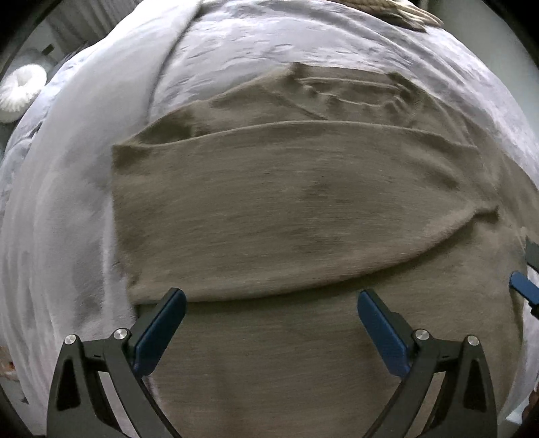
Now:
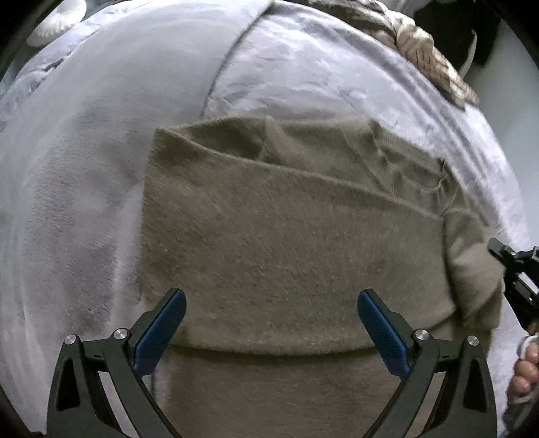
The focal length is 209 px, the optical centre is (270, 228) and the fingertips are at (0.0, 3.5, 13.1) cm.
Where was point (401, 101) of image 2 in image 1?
[334, 38]
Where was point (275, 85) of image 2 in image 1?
[203, 73]
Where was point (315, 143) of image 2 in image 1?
[239, 103]
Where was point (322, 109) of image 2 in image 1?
[247, 74]
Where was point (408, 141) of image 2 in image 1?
[345, 68]
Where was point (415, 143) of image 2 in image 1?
[354, 67]
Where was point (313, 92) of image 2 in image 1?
[237, 64]
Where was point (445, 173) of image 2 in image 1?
[401, 85]
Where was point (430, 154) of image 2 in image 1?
[377, 72]
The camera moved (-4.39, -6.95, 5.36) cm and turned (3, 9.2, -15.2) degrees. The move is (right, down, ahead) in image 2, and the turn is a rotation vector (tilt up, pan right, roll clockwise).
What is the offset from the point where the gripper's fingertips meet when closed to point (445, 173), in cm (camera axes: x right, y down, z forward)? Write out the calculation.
Match in image 1: (401, 85)
Lens distortion: too large to triangulate
Depth by eye ≈ 17.8 cm
Right of the camera ≈ 21.1 cm
Down from the camera ≈ -6.7 cm
Offset = (right, down, depth) - fingertips = (21.1, -6.7, 17.8) - (0.0, 3.5, 13.1) = (21.1, -10.2, 4.7) cm
Would closing now pinch that exact spot? no
